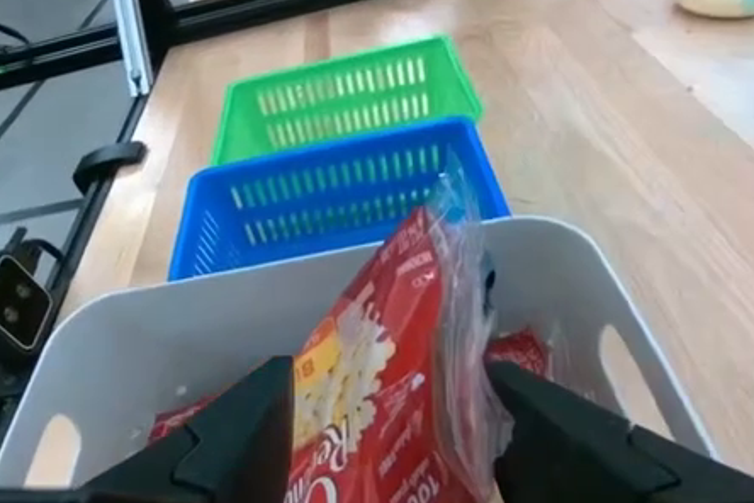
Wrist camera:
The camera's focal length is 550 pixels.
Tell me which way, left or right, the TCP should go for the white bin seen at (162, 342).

left

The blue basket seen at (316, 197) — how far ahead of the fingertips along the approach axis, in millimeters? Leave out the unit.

216

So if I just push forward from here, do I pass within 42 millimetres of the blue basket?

Yes.

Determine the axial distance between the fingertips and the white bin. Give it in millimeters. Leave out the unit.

107

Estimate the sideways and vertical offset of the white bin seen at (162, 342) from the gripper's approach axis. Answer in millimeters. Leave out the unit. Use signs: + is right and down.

(-81, 46)

